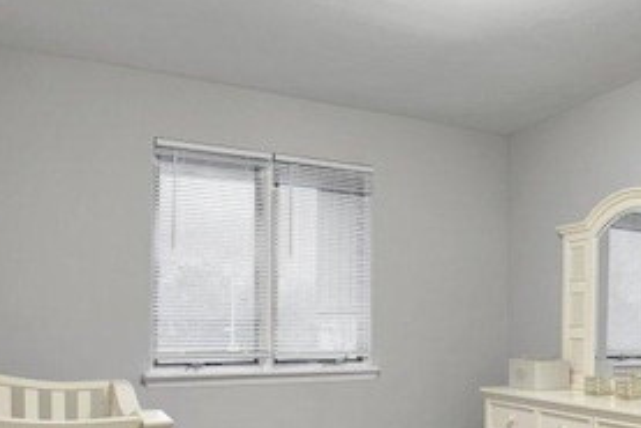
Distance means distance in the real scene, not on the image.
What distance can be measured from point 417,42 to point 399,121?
1151 mm

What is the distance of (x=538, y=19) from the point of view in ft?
9.74

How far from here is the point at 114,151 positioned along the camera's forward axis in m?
3.93

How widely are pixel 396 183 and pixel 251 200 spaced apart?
2.91 ft

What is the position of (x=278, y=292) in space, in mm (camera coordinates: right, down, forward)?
(-214, 460, 4106)

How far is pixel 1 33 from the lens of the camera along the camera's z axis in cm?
367

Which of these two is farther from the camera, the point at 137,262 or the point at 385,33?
the point at 137,262

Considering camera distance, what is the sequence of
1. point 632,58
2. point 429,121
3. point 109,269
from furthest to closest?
point 429,121
point 109,269
point 632,58

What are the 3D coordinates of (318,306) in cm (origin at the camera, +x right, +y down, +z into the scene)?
(0, 55, 418)

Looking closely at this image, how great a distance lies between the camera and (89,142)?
3.90 m

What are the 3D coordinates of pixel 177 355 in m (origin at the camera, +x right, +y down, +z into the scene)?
(-0.73, 0.76, 3.90)

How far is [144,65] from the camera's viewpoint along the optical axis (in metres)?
3.96

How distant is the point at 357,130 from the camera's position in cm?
436

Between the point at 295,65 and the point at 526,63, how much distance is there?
45.6 inches

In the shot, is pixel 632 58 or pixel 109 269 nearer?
pixel 632 58

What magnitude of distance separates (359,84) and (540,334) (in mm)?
1824

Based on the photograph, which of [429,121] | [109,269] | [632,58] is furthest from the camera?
[429,121]

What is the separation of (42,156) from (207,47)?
3.17 ft

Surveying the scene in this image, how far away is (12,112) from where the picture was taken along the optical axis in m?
3.81

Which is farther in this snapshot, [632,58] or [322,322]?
[322,322]

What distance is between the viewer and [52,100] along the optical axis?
12.7ft

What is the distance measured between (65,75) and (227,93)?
76 cm

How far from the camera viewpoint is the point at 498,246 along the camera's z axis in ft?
15.0
